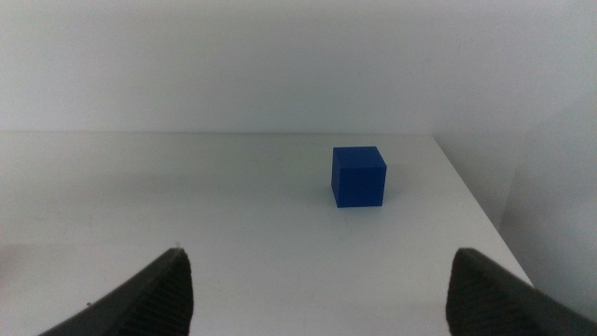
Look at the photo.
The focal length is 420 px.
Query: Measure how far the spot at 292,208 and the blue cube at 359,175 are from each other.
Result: About 0.082 m apart.
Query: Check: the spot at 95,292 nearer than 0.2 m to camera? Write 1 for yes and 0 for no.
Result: 0
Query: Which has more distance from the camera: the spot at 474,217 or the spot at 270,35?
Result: The spot at 270,35 is the more distant one.
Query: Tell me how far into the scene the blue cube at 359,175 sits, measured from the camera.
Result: 0.452 m, roughly.
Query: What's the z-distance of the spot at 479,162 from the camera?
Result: It's about 0.687 m away.
